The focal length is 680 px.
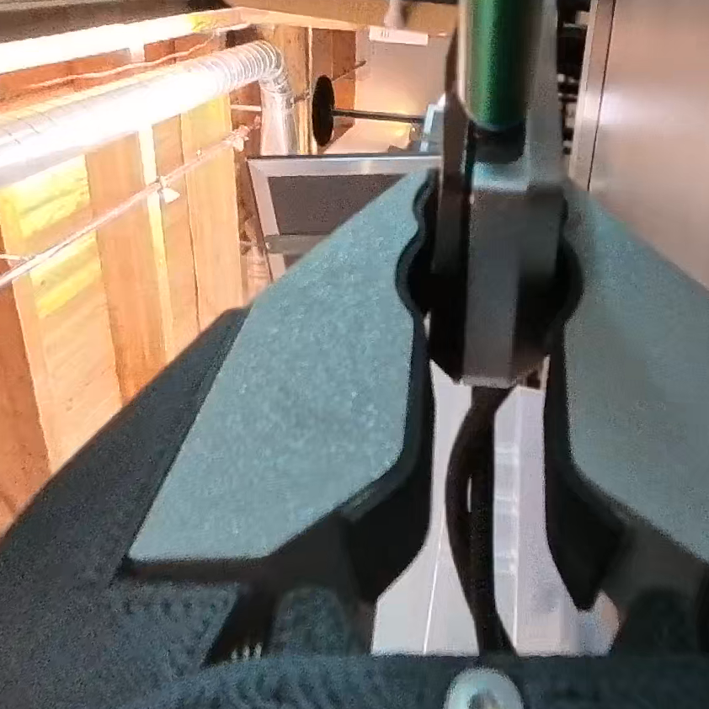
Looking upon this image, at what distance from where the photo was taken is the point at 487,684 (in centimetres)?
5.6

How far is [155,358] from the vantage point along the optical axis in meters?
5.255

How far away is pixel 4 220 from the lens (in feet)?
11.277

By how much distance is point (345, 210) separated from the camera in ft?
2.848

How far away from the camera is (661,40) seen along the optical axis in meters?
0.272

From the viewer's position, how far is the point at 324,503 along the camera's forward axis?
0.074 metres

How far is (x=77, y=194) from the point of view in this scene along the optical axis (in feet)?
14.853

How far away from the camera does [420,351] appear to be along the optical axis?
0.089 metres

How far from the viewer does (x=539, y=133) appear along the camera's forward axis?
0.290 feet
